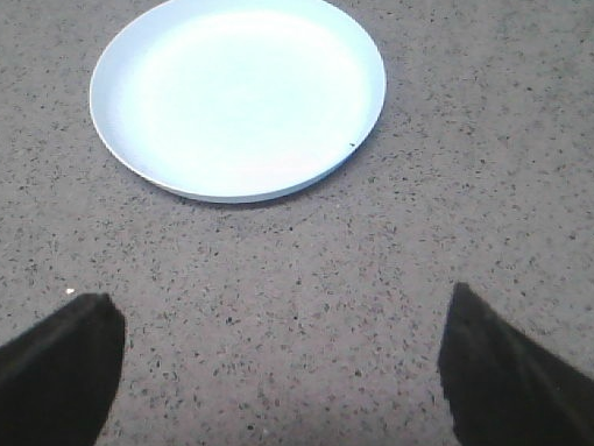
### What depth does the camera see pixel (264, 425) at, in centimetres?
26.1 centimetres

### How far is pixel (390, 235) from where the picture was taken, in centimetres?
31.5 centimetres

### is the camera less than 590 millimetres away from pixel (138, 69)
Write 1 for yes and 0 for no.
1

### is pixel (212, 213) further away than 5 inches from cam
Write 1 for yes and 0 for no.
1

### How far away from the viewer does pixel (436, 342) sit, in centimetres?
28.1 centimetres

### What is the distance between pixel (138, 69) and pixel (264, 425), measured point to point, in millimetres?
247 millimetres

